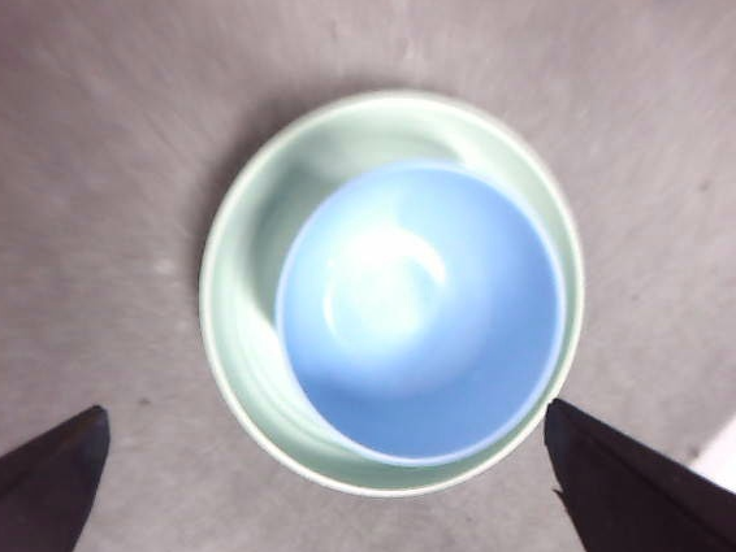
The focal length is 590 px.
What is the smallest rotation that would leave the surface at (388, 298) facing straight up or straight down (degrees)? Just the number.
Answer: 2
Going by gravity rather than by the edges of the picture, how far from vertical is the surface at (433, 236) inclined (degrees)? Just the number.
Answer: 38
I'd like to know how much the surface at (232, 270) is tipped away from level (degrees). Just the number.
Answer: 40
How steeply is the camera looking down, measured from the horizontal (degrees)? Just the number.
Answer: 75
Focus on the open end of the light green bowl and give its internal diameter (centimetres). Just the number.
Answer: 19.3
